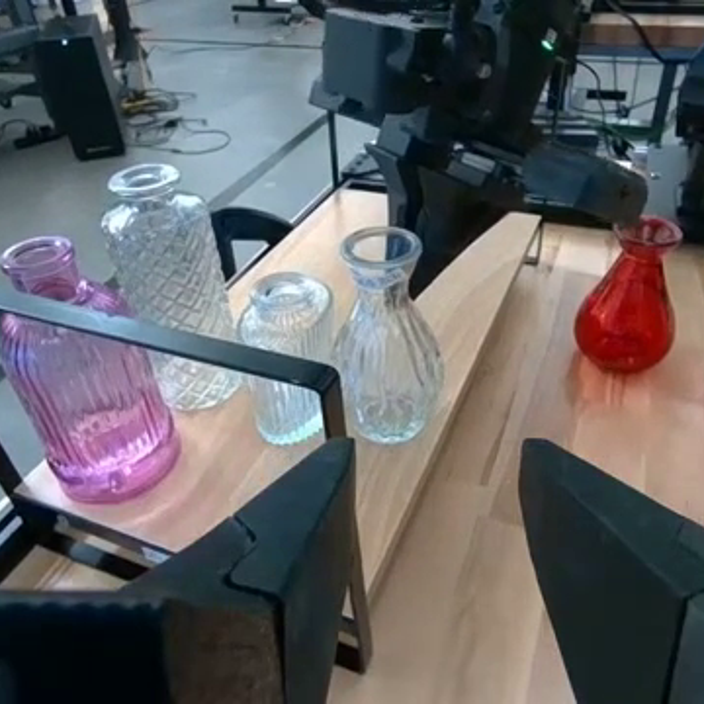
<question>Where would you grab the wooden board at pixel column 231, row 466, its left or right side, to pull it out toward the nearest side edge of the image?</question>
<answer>left</answer>
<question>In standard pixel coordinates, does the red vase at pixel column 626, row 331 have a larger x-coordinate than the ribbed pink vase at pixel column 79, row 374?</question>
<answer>yes</answer>
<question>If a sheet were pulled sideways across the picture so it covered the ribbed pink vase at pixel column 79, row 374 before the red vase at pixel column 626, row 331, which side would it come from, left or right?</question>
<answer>left</answer>
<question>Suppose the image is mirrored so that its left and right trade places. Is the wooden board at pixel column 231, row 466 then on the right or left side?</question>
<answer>right</answer>
